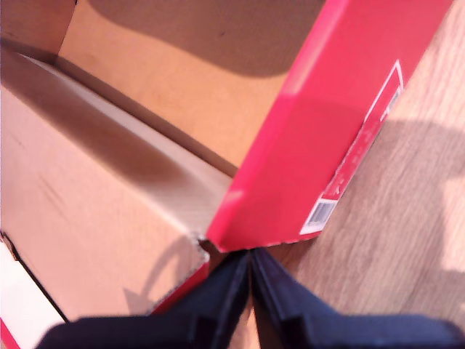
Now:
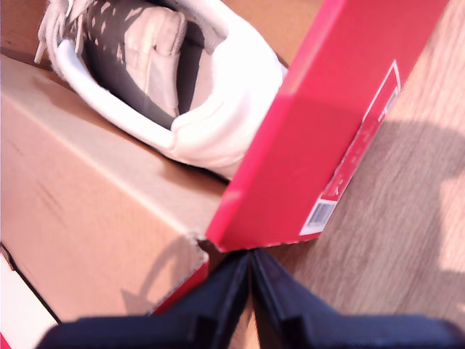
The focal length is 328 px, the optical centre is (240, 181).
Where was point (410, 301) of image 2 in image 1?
[415, 300]
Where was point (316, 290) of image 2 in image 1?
[320, 289]
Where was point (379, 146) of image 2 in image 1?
[384, 144]
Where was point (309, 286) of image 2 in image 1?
[313, 285]
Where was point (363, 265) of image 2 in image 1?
[368, 263]
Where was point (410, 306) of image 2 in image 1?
[415, 305]
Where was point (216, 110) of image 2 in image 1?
moved
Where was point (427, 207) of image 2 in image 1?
[432, 206]
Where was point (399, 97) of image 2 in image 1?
[404, 96]
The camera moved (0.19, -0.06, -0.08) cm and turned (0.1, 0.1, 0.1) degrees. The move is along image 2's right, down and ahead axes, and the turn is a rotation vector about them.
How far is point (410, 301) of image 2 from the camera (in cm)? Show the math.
Same point in image 1: (415, 300)
Lens distortion: small
Without the rotation = (415, 300) rotated by (-0.1, -0.1, -0.1) degrees = (415, 300)
Parallax in x = 415 - 410 = 5 px, too small to triangulate
Estimated depth ≈ 16.9 cm
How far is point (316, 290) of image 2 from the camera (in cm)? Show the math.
Same point in image 1: (320, 289)
Lens distortion: small
Without the rotation = (320, 289) rotated by (-0.1, -0.1, -0.1) degrees = (320, 289)
Parallax in x = 320 - 316 = 4 px, too small to triangulate
Estimated depth ≈ 19.2 cm
